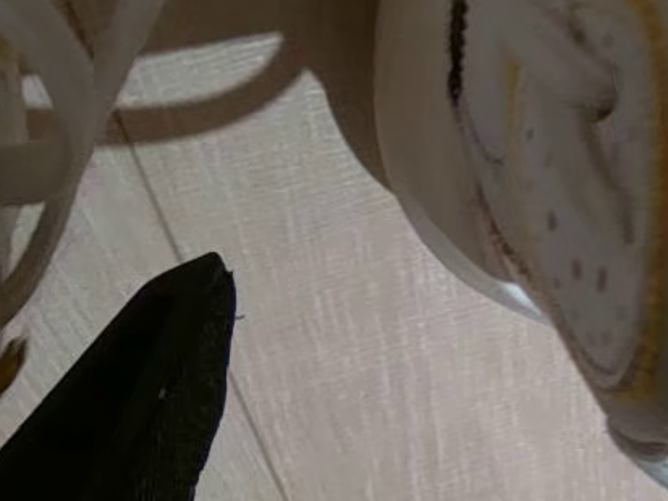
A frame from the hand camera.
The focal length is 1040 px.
<question>which one closer to camera, point (306, 283) or point (576, 458)?</question>
<answer>point (306, 283)</answer>
<question>Camera distance of point (482, 479)?</question>
<answer>31 centimeters</answer>
<question>Need depth of point (287, 207) from the camera.</question>
<answer>23 centimeters</answer>
<question>Give me the depth of point (240, 453).</question>
<answer>28 centimeters</answer>
<question>quick q: point (400, 261) under 12 centimeters from the cam? Write 1 for yes and 0 for no.</question>
<answer>0</answer>
<question>Check: point (342, 438) nearer than 47 centimeters to camera? Write 1 for yes and 0 for no.</question>
<answer>1</answer>
